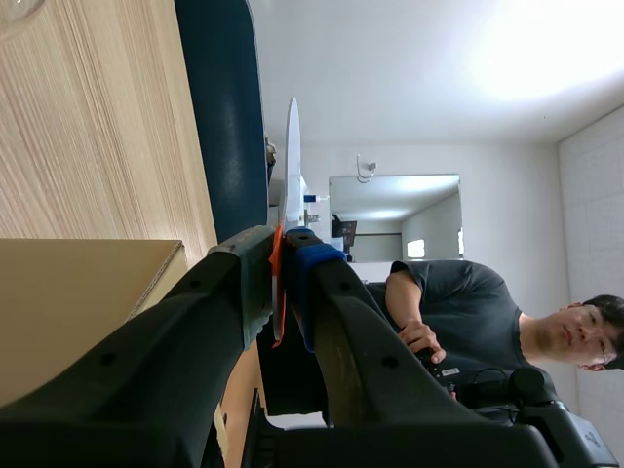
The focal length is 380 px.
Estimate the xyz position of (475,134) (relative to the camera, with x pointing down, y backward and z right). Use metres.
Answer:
(-0.691, -2.683, 1.115)

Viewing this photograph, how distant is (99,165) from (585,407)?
3275 millimetres

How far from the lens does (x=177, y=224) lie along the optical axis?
0.446 meters

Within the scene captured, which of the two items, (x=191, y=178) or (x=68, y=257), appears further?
(x=191, y=178)

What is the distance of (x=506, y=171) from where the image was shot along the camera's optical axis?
2.827 meters

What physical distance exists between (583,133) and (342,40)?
1884 mm

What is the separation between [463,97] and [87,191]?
229.2cm

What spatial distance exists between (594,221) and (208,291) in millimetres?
2980

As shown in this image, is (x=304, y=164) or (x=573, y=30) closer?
(x=573, y=30)

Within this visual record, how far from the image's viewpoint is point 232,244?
0.356 ft

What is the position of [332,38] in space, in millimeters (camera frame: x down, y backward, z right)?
(-865, -1696, 69)

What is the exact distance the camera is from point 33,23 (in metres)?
0.230

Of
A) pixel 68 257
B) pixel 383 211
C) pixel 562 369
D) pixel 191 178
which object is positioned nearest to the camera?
pixel 68 257

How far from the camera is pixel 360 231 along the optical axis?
11.427 ft

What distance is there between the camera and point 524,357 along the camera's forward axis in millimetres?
1111

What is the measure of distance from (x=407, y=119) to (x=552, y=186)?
4.100 feet

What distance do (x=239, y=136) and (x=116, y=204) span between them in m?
0.315

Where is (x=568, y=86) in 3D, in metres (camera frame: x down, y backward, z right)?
(-0.782, -2.021, 1.349)

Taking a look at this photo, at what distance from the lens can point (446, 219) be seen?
3.036m

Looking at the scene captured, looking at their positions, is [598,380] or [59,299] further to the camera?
[598,380]

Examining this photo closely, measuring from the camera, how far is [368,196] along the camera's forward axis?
10.428 feet

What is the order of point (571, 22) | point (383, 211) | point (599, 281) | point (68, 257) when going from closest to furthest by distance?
point (68, 257) < point (571, 22) < point (599, 281) < point (383, 211)

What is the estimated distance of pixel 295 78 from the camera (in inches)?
79.84
